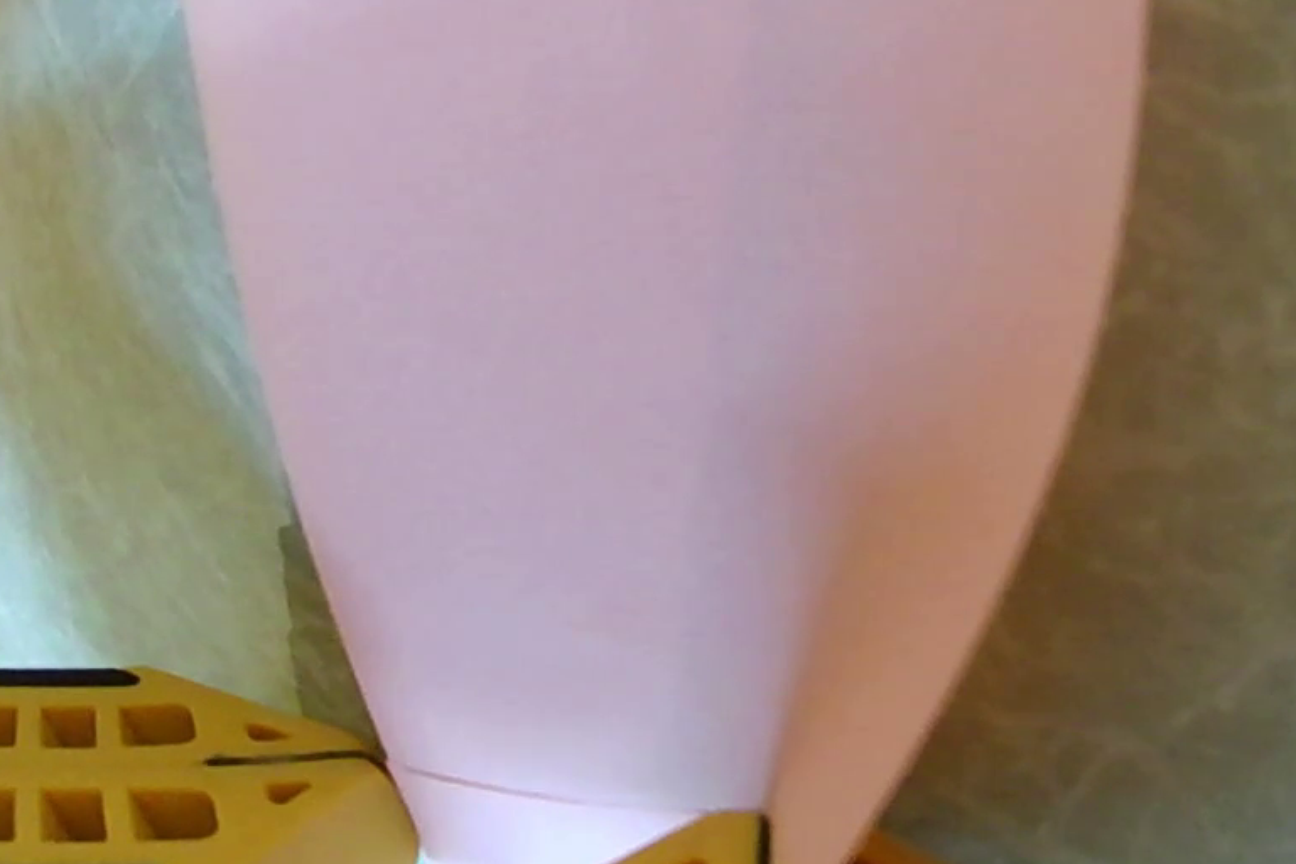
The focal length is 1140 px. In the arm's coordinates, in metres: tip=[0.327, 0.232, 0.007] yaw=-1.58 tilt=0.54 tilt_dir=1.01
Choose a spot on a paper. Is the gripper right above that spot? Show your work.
Paper: at (670, 36)
Going straight down, the gripper lands at: (798, 803)
Offset right in the image ~ -0.009 m
Offset up in the image ~ 0.066 m
Image right, in the arm's axes = (cos(yaw), sin(yaw)) = (cos(-1.58), sin(-1.58)) = (-0.009, -1.000)
Image up, in the arm's axes = (-sin(yaw), cos(yaw)) = (1.000, -0.009)
Move = offset right * image right + offset up * image up = -0.009 * (-0.009, -1.000) + 0.066 * (1.000, -0.009) = (0.066, 0.008) m
Target = tip + move = (0.327, 0.232) + (0.066, 0.008) = (0.393, 0.240) m
Length of the move = sqrt(0.066**2 + 0.008**2) = 0.066 m
Lined up (within 0.02 m)? 0.066 >= 0.02, so no
